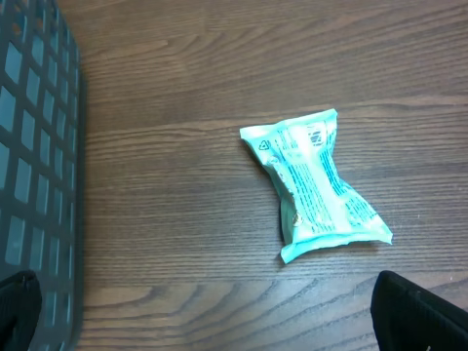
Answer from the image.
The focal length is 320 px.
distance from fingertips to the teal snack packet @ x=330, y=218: 17.0 cm
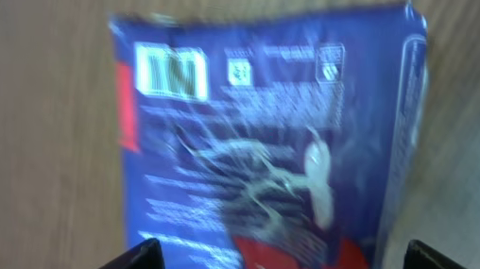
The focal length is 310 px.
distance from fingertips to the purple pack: 5.2 cm
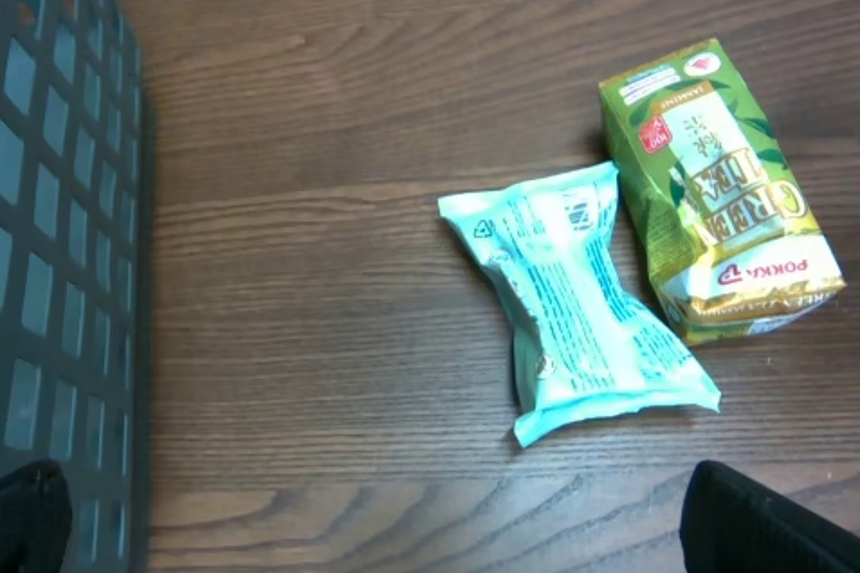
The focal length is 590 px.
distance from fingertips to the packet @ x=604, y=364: 17.0 cm
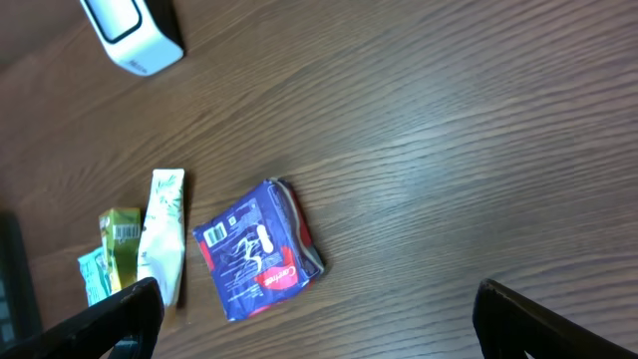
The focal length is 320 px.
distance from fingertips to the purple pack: 26.6 cm
